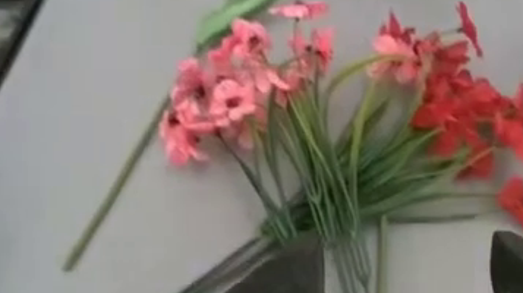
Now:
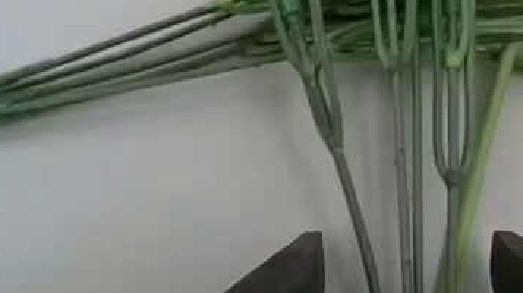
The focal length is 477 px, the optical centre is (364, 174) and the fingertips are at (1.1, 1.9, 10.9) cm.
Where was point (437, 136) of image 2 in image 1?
[358, 268]
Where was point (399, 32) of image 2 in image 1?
[328, 230]
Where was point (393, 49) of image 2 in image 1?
[327, 238]
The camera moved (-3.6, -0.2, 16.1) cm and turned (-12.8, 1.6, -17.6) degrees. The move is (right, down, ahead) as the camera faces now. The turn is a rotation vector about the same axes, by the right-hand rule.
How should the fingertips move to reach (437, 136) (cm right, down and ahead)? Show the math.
In image 1: (358, 268)
Lens distortion: small
Corrected for the turn = (358, 268) rotated by (12.8, -1.6, 17.6) degrees = (333, 154)
Disparity in x = 333 - 437 = -104 px
Pixels from centre = 333 - 364 = -31 px
Depth = (focal length · move right - pixels from centre · move ahead) / disparity = (477 · (-3.6) - (-31) · 16.1) / (-104) = (-1717.2 - (-499.1)) / (-104) = -1218.1 / (-104) = 11.7 cm
Right of the camera = (x - centre x) · depth / focal length = (437 - 364) · 11.7 / 477 = 1.8 cm
Down from the camera = (y - centre y) · depth / focal length = (136 - 174) · 11.7 / 477 = -0.9 cm
Offset = (right, down, depth) - fingertips = (1.8, -0.9, 11.7) - (1.1, 1.9, 10.9) = (0.7, -2.8, 0.8) cm
Between the fingers? no
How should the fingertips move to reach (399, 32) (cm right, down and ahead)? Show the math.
In image 1: (328, 230)
Lens distortion: small
Corrected for the turn = (328, 230) rotated by (12.8, -1.6, 17.6) degrees = (316, 109)
Disparity in x = 316 - 399 = -83 px
Pixels from centre = 316 - 364 = -48 px
Depth = (focal length · move right - pixels from centre · move ahead) / disparity = (477 · (-3.6) - (-48) · 16.1) / (-83) = (-1717.2 - (-772.8)) / (-83) = -944.4 / (-83) = 11.4 cm
Right of the camera = (x - centre x) · depth / focal length = (399 - 364) · 11.4 / 477 = 0.8 cm
Down from the camera = (y - centre y) · depth / focal length = (32 - 174) · 11.4 / 477 = -3.4 cm
Offset = (right, down, depth) - fingertips = (0.8, -3.4, 11.4) - (1.1, 1.9, 10.9) = (-0.3, -5.3, 0.5) cm
Between the fingers? no
